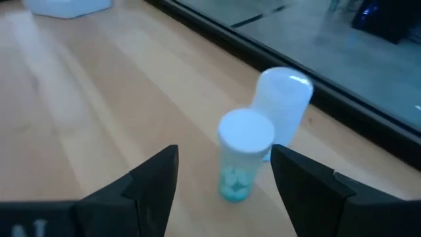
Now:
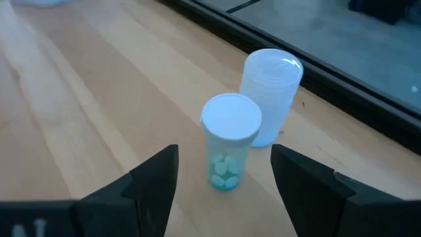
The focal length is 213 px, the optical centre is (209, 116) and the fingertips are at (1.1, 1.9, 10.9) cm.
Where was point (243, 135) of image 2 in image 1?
[257, 148]
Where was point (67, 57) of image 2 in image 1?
[84, 67]
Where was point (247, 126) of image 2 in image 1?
[261, 140]
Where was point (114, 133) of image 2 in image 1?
[128, 141]
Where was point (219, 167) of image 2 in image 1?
[229, 178]
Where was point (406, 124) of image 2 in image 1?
[409, 143]
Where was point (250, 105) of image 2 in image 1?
[264, 121]
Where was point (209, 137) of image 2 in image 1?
[223, 150]
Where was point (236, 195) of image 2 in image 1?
[245, 206]
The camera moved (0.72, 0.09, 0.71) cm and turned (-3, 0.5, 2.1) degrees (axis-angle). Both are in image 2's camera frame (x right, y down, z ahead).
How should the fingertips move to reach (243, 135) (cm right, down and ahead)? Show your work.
Match in image 1: (257, 148)
Lens distortion: small
With the camera's turn undone = (257, 148) rotated by (3, -0.5, -2.1) degrees = (256, 135)
Shift in x = 256 - 243 = 13 px
Pixels from centre = 256 - 209 = 47 px
Depth = (focal length * move right - pixels from centre * move ahead) / shift = (213 * 0.72 - 47 * 0.71) / 13 = (153.36 - 33.37) / 13 = 119.99 / 13 = 9.2 cm
Right of the camera = (x - centre x) * depth / focal length = (243 - 209) * 9.2 / 213 = 1.5 cm
Down from the camera = (y - centre y) * depth / focal length = (135 - 116) * 9.2 / 213 = 0.8 cm
From the fingertips = (right, down, depth) - fingertips = (1.5, 0.8, 9.2) - (1.1, 1.9, 10.9) = (0.4, -1.1, -1.7) cm
Between the fingers? maybe
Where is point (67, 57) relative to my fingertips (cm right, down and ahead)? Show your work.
Match in image 1: (84, 67)
Lens distortion: small
With the camera's turn undone = (84, 67) rotated by (3, -0.5, -2.1) degrees = (78, 60)
Shift in x = 78 - 67 = 11 px
Pixels from centre = 78 - 209 = -131 px
Depth = (focal length * move right - pixels from centre * move ahead) / shift = (213 * 0.72 - (-131) * 0.71) / 11 = (153.36 - (-93.01)) / 11 = 246.37 / 11 = 22.4 cm
Right of the camera ≈ -15.1 cm
Down from the camera ≈ -6.3 cm
From the fingertips = (right, down, depth) - fingertips = (-15.1, -6.3, 22.4) - (1.1, 1.9, 10.9) = (-16.2, -8.2, 11.5) cm
Between the fingers? no
